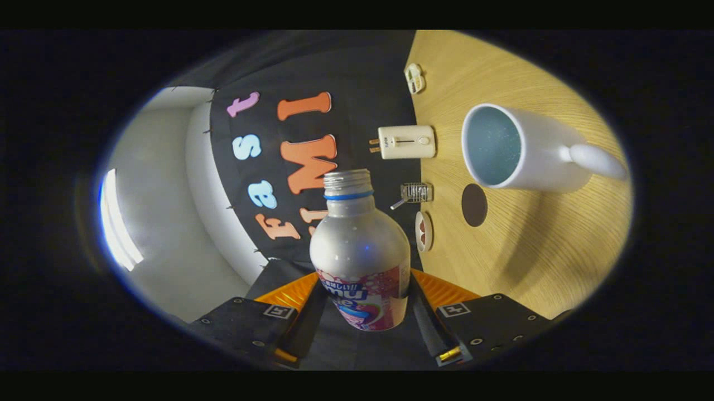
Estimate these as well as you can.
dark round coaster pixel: [474, 204]
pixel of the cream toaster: [406, 141]
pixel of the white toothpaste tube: not found
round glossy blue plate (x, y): round glossy blue plate not visible
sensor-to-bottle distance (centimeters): 9.5
